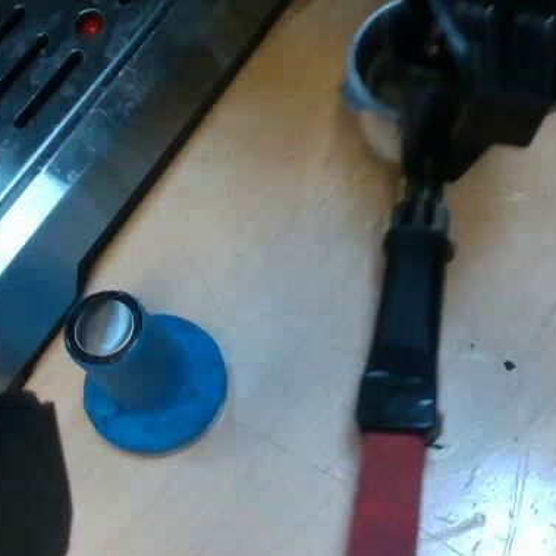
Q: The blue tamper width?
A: Something like 4.8 cm.
